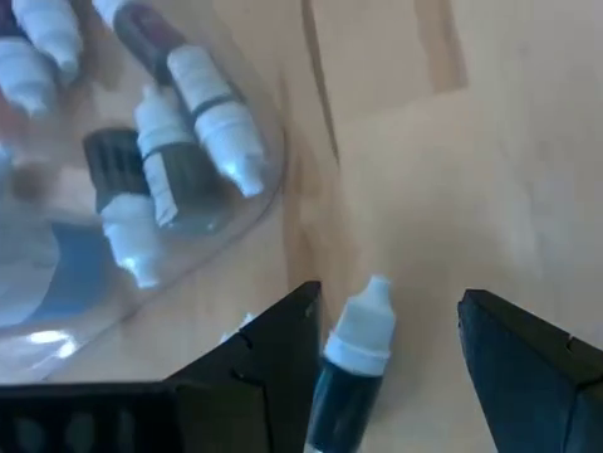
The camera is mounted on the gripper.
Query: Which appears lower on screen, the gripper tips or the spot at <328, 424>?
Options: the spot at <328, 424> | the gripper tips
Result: the spot at <328, 424>
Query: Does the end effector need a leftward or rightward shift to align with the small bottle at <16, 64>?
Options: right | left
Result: left
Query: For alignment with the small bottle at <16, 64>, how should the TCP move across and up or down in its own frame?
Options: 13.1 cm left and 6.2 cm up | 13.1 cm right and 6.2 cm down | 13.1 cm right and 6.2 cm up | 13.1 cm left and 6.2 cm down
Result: 13.1 cm left and 6.2 cm up
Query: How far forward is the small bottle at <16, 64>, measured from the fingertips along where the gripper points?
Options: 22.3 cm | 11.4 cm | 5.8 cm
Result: 5.8 cm
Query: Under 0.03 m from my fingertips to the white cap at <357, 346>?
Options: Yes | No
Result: Yes
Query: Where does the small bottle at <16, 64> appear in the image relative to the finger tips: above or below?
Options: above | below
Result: above
